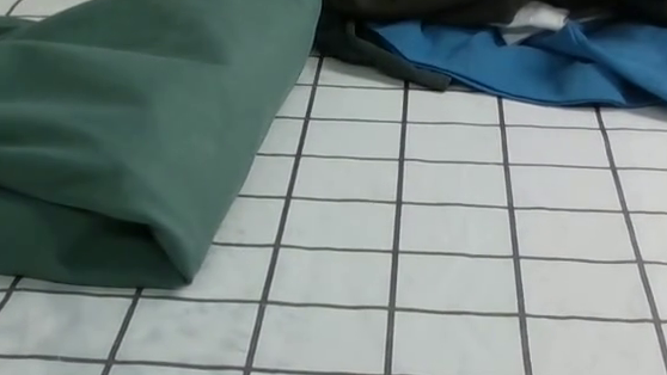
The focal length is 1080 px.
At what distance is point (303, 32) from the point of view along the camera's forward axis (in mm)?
564

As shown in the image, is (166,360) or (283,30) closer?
(166,360)

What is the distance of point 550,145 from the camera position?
528 mm

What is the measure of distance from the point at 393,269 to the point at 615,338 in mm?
91

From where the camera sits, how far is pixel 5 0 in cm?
66.5

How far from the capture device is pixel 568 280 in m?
0.427

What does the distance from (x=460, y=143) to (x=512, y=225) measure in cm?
7.8

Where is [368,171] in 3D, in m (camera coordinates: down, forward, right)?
(-0.007, 0.506, 0.016)

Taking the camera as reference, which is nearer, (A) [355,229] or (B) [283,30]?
(A) [355,229]

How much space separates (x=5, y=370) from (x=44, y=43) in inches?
6.36

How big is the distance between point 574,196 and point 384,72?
156 millimetres

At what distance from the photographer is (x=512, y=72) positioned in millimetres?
576

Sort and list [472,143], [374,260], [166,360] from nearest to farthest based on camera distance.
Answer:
[166,360] → [374,260] → [472,143]

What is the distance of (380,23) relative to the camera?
605 millimetres

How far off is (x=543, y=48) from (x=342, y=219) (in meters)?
0.182

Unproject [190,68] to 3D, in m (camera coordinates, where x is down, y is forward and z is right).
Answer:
(-0.051, 0.474, -0.062)

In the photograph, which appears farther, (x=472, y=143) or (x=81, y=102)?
(x=472, y=143)

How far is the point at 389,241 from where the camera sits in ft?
1.481

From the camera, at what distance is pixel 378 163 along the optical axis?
1.684 feet

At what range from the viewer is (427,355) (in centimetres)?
38.3

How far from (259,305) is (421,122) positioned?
0.585 ft

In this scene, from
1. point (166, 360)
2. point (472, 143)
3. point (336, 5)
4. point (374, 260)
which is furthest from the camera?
point (336, 5)

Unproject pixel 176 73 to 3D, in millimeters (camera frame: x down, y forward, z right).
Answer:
(-48, 467, -67)
